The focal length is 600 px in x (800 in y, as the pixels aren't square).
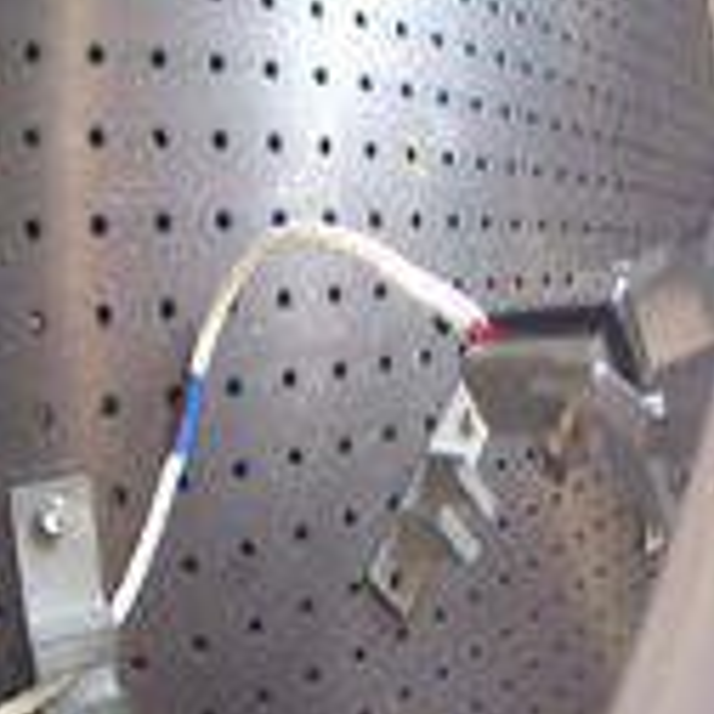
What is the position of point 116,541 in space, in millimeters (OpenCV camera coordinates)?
(-89, 51, 203)

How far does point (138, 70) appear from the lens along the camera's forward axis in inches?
8.24

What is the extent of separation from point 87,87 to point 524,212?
241mm

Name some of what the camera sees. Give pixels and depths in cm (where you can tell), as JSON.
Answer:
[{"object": "fixture", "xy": [444, 524], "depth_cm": 25.7}, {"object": "cable", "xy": [308, 235]}]

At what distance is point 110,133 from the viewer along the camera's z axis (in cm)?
20.3

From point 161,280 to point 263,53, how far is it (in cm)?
8.6

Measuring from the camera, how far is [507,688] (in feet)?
1.073

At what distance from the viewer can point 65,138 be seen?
19.4cm

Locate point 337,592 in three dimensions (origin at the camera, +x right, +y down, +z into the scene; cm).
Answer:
(-0.9, 7.9, 25.8)

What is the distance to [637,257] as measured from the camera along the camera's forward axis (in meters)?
0.413

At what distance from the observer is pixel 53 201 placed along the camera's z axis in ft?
0.629

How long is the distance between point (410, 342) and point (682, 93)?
0.384 meters

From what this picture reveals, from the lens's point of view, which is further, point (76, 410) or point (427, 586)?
point (427, 586)

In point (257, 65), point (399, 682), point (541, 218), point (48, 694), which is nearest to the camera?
point (48, 694)

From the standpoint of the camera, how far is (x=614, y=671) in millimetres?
395

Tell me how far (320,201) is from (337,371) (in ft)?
0.189

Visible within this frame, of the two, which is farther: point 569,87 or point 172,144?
point 569,87

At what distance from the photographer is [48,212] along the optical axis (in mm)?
191
